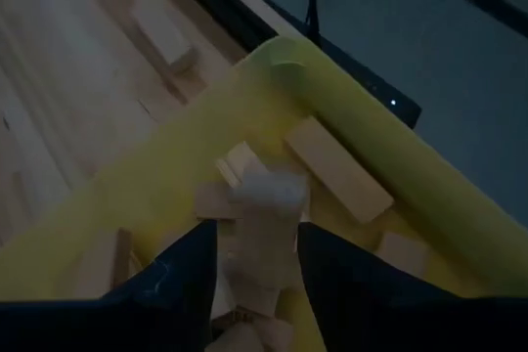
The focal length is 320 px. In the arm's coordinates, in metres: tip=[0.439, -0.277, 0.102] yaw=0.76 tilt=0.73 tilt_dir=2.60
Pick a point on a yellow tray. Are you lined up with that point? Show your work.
Yellow tray: pixel (238, 108)
Spot straight below the gripper: (275, 248)
Gap right in the image ≈ -0.021 m
Gap up in the image ≈ 0.088 m
Image right, in the arm's axes = (cos(yaw), sin(yaw)) = (cos(0.76), sin(0.76)) = (0.725, 0.689)
Image up, in the arm's axes = (-sin(yaw), cos(yaw)) = (-0.689, 0.725)
Move = gap right · image right + gap up · image up = -0.021 · (0.725, 0.689) + 0.088 · (-0.689, 0.725) = (-0.076, 0.049) m
New position = tip + move = (0.439, -0.277) + (-0.076, 0.049) = (0.363, -0.228) m
Distance to move = √((-0.076)² + 0.049²) = 0.090 m
Lined up (within 0.02 m)? 0.090 ≥ 0.02, so no
